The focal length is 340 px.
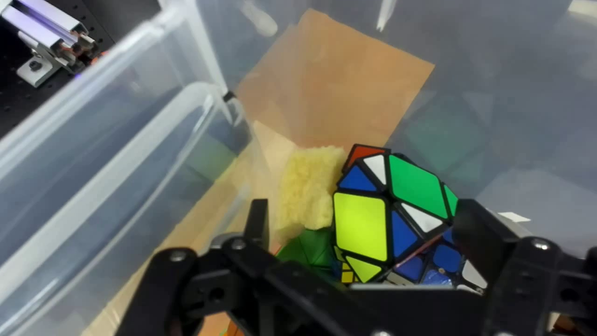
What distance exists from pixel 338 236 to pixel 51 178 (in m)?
0.149

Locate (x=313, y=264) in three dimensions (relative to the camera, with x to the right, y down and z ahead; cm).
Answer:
(1.1, 7.3, 26.2)

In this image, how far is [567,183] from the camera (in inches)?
6.97

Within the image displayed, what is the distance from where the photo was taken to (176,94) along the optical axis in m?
0.108

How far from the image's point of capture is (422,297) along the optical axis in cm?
9.2

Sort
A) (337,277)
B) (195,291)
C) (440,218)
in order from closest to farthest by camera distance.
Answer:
(195,291) → (440,218) → (337,277)

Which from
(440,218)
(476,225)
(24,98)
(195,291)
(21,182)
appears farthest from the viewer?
(24,98)

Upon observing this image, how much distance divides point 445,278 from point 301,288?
16.2cm

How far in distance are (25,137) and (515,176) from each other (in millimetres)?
216

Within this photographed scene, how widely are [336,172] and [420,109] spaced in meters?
0.062

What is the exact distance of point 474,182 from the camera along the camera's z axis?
0.676ft

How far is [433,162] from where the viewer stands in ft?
0.697

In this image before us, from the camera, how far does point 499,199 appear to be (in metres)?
0.203

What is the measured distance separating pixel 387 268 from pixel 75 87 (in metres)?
0.161

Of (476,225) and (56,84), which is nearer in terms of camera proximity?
(476,225)

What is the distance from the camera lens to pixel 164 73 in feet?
0.332

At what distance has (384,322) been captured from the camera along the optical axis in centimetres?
7.4

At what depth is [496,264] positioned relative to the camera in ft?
0.420

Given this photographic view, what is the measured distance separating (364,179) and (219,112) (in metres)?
0.097

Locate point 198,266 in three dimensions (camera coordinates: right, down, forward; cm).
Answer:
(-3.2, 3.1, 11.0)

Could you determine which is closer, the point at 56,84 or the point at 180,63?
the point at 180,63

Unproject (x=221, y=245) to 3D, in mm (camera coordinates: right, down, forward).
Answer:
(-26, 26, 116)
